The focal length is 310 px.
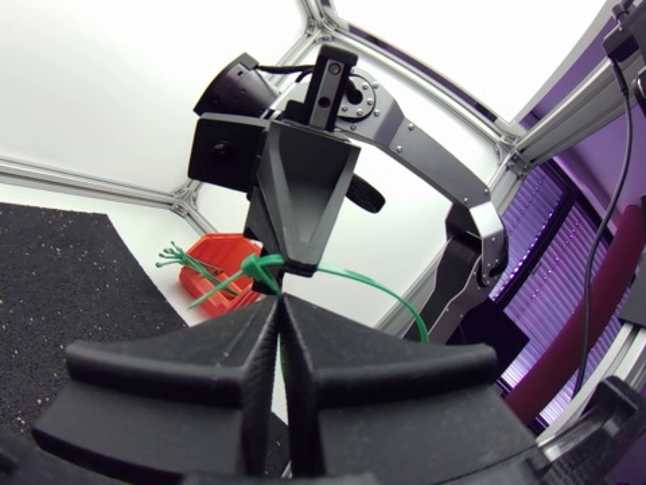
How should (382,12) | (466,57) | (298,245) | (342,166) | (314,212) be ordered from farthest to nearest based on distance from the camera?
1. (382,12)
2. (466,57)
3. (342,166)
4. (314,212)
5. (298,245)

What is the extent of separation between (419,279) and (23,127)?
95.9cm

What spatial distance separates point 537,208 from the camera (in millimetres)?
2234

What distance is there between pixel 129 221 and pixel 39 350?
46.6 cm

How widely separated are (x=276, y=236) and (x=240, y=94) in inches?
6.12

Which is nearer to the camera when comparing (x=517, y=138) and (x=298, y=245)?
(x=298, y=245)

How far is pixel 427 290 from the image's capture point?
2.464 ft

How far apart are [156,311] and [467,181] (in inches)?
19.45

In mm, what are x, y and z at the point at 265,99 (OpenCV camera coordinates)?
(-44, -116, 224)

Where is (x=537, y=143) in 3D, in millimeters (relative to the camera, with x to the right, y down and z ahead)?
(515, -214, 560)

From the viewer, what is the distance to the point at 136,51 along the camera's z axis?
0.442 meters

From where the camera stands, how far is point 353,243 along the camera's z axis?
82.5 centimetres

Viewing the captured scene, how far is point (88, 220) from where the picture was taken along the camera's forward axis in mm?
466

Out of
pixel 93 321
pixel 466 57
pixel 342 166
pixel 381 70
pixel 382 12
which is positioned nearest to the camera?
pixel 342 166

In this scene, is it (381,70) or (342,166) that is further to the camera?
(381,70)

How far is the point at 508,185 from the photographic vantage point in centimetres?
70.3

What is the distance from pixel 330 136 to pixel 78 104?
58.3 cm

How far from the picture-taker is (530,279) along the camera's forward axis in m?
2.156

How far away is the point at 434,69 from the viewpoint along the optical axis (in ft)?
2.293

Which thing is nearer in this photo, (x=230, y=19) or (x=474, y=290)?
(x=474, y=290)

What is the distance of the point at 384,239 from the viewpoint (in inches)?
31.84

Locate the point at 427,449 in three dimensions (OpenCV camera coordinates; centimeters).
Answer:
(1.4, 2.6, 3.0)

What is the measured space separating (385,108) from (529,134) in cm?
55.6
